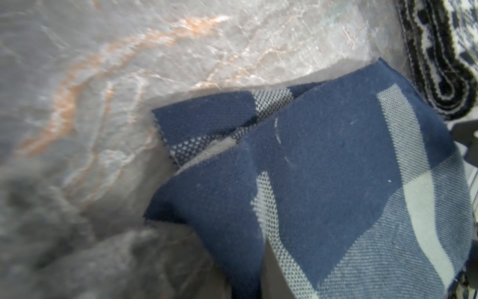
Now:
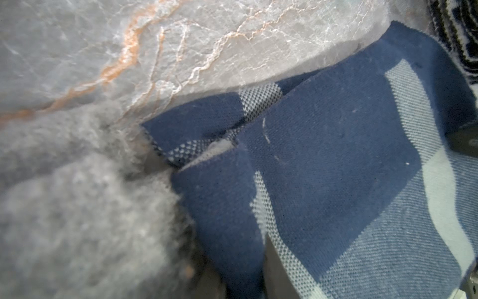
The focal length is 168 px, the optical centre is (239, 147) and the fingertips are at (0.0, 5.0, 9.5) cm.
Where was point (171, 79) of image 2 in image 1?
[121, 147]
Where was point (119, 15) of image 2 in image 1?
[47, 69]
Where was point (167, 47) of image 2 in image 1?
[116, 106]
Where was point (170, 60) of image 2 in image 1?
[119, 123]
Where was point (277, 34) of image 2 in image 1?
[255, 80]
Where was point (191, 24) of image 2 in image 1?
[149, 76]
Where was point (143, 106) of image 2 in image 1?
[80, 186]
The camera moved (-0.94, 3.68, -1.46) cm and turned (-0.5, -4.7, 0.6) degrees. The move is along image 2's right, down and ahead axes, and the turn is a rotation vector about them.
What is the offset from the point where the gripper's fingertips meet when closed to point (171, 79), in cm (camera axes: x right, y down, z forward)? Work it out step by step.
Same point in image 1: (121, 147)
Lens distortion: small
With the camera's turn undone = (121, 147) rotated by (0.5, 4.7, -0.6) degrees = (140, 147)
Disparity in y = 147 - 79 = 68 px
Pixels from centre = 147 - 147 = 0 px
Depth = (focal length * move down - pixels from centre * move ahead) / disparity = (168 * 3.68 - 0 * (-1.46)) / 68 = (618.24 - 0) / 68 = 618.24 / 68 = 9.1 cm
Right of the camera ~ -3.7 cm
Down from the camera ~ -3.4 cm
From the fingertips = (right, down, depth) - fingertips = (-3.7, -3.4, 9.1) - (0.0, 5.0, 9.5) = (-3.7, -8.4, -0.4) cm
Between the fingers? no
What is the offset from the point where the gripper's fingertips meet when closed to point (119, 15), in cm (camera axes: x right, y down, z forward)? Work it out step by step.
Same point in image 1: (47, 69)
Lens distortion: small
With the camera's turn undone = (47, 69) rotated by (0.5, 4.7, -0.6) degrees = (75, 76)
Disparity in y = 76 - 15 = 61 px
Pixels from centre = 76 - 147 = -71 px
Depth = (focal length * move down - pixels from centre * move ahead) / disparity = (168 * 3.68 - (-71) * (-1.46)) / 61 = (618.24 - 103.66) / 61 = 514.58 / 61 = 8.4 cm
Right of the camera ~ -6.1 cm
Down from the camera ~ -6.2 cm
From the fingertips = (right, down, depth) - fingertips = (-6.1, -6.2, 8.4) - (0.0, 5.0, 9.5) = (-6.1, -11.2, -1.1) cm
Between the fingers? no
